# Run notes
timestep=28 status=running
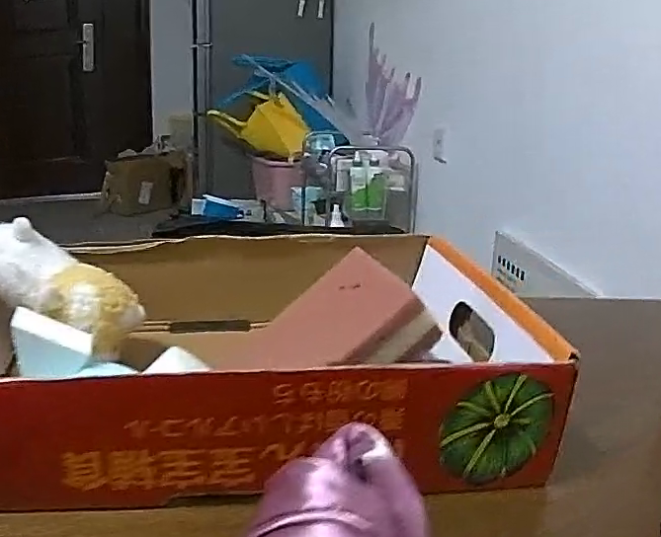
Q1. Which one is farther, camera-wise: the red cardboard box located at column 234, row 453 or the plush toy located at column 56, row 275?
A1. It would be the plush toy.

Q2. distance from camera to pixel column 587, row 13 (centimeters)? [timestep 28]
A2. About 120.7 centimetres from the camera.

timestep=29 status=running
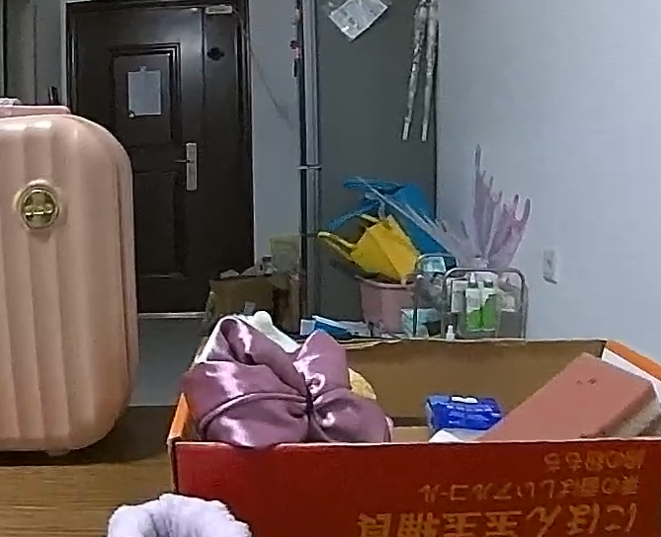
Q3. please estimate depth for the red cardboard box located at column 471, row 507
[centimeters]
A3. Roughly 34.7 centimetres from the viewpoint.

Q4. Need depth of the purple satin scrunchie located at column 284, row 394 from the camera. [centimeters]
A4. Depth: 34.8 centimetres.

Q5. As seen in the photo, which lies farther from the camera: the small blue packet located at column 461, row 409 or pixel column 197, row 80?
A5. My answer is pixel column 197, row 80.

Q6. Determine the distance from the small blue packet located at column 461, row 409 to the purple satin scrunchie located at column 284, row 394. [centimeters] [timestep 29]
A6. It's about 21.9 centimetres.

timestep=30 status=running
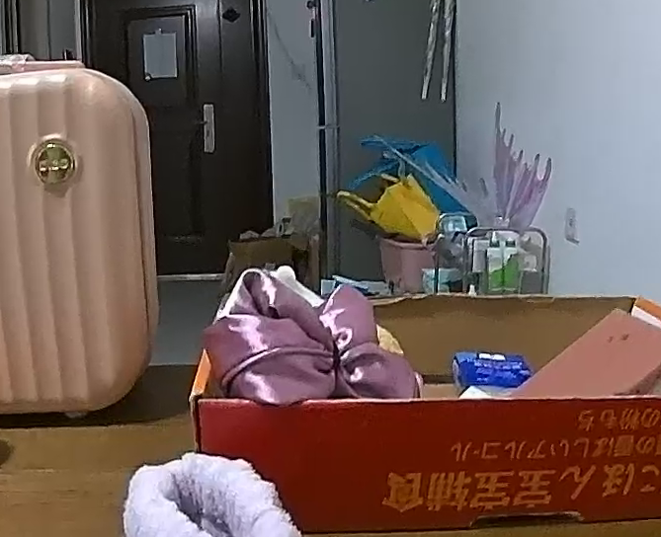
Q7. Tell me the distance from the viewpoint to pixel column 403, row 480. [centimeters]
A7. Roughly 33.7 centimetres from the viewpoint.

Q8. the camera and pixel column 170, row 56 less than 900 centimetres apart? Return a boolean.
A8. true

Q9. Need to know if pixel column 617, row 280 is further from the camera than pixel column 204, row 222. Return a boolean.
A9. false

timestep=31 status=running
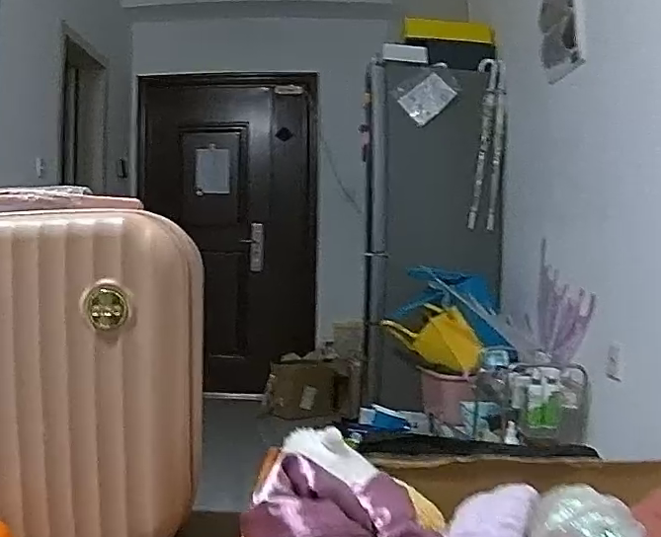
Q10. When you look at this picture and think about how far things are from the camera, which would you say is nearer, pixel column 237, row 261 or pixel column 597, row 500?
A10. Pixel column 597, row 500.

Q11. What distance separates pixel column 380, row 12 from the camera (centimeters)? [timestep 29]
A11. About 302.5 centimetres from the camera.

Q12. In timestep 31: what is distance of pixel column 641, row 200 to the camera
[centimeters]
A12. Roughly 174.5 centimetres from the viewpoint.

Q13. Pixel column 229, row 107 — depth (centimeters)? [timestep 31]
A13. Roughly 481.3 centimetres.

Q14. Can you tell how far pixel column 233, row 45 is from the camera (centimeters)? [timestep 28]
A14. It's about 290.4 centimetres away.

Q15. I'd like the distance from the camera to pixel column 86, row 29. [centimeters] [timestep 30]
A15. Looks like 451.6 centimetres.

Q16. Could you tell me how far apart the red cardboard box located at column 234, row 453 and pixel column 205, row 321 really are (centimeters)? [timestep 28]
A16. I get 22.7 centimetres.

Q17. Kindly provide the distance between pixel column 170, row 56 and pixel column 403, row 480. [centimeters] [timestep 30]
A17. About 465.4 centimetres, straight-line.

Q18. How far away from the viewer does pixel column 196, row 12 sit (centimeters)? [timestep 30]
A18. The depth is 458.1 centimetres.

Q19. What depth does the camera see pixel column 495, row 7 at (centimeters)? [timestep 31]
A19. 312.0 centimetres, roughly.

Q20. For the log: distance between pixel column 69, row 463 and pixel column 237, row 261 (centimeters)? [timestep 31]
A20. Estimated: 441.8 centimetres.

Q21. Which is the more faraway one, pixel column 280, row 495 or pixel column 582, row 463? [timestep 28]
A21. Pixel column 582, row 463, it's more distant.

